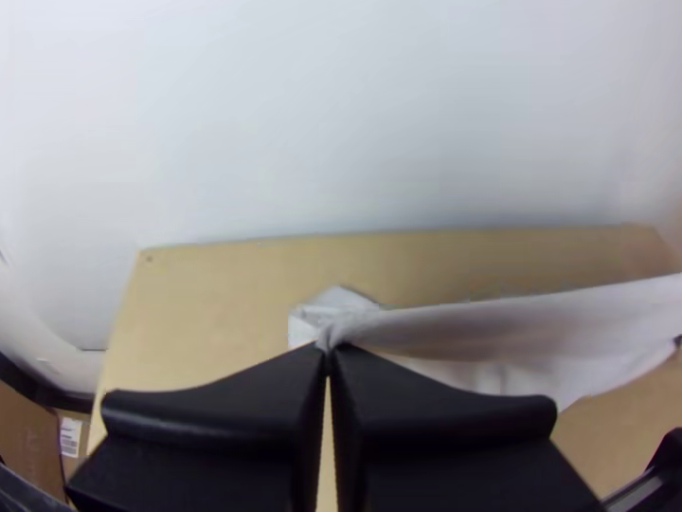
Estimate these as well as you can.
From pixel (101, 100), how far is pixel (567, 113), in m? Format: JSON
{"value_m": 0.679}

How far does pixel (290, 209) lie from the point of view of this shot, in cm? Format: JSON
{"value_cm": 47.8}

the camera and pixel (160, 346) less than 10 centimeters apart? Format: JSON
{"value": false}

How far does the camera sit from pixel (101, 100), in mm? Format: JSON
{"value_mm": 292}

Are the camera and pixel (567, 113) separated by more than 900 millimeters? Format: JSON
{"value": false}

